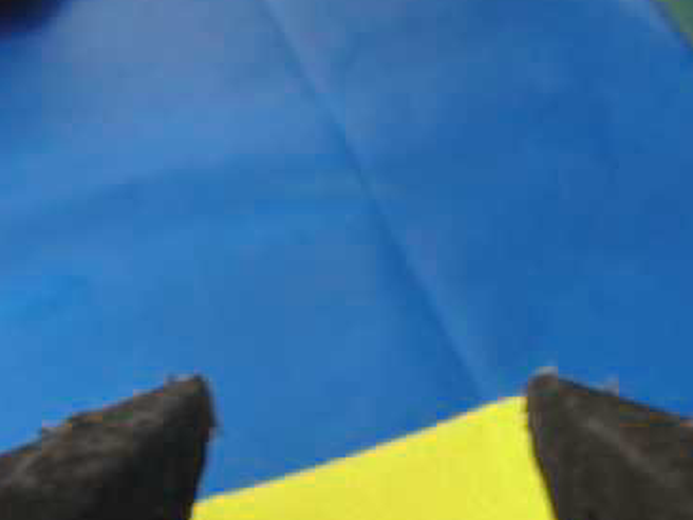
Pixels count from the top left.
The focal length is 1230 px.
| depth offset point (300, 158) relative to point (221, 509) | 13.0 centimetres |
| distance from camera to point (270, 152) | 56.6 centimetres |
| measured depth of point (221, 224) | 53.5 centimetres |
